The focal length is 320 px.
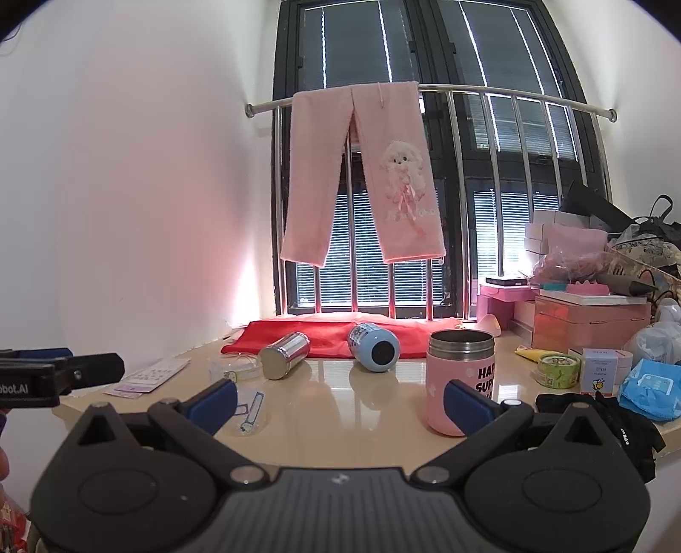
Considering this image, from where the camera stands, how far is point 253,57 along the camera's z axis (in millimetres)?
1033

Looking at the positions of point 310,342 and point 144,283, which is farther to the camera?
point 310,342

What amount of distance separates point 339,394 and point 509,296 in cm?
57.8

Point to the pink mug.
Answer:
(442, 376)

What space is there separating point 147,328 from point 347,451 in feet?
1.863

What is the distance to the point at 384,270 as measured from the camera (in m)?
1.115

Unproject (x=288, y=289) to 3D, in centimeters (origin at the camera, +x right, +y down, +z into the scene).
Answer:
(-20.7, -6.5, 122.5)

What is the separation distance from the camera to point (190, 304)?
0.814m

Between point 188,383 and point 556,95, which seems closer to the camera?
point 188,383

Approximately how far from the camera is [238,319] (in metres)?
1.097

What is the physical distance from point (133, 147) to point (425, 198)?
833 mm

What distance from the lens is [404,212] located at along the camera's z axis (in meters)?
0.943

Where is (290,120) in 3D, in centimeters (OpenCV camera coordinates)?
(-20.3, -74.1, 109.2)

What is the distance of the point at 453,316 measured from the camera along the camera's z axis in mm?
1118

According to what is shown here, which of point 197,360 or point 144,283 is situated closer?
point 144,283

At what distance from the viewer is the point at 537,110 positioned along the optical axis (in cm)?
92.1

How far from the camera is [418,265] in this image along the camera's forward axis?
3.651 feet

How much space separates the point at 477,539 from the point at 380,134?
111.1cm
